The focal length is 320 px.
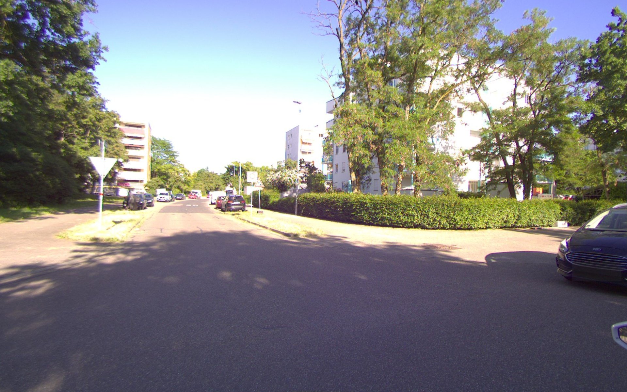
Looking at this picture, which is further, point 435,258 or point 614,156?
point 614,156

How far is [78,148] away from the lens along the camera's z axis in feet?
118

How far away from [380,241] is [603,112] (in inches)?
656

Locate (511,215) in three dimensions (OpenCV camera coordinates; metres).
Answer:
(10.29, 0.84, 16.89)

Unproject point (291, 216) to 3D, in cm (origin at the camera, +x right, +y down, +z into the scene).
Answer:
(-165, 115, 2134)

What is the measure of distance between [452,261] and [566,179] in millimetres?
56670

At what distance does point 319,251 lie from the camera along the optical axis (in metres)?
9.20

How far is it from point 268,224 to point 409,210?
7.01 m

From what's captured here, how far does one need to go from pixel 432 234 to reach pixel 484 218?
4.29 meters

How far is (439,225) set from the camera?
1582 centimetres

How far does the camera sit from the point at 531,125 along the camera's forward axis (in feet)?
76.8

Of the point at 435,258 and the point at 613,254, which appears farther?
the point at 435,258

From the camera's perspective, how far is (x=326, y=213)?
824 inches

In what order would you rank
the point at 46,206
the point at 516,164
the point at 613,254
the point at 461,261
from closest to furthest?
the point at 613,254 < the point at 461,261 < the point at 46,206 < the point at 516,164

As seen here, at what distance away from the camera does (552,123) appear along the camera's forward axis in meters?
22.9

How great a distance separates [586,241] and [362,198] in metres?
11.2

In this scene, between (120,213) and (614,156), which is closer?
(120,213)

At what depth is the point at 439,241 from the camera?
38.1 ft

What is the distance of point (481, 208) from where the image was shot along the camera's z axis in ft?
51.3

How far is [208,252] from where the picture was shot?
27.9 feet

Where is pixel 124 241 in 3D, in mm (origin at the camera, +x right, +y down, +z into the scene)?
(-6221, 1352, 10463)

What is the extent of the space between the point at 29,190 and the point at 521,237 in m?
29.4

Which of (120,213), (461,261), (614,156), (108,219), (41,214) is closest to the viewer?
(461,261)
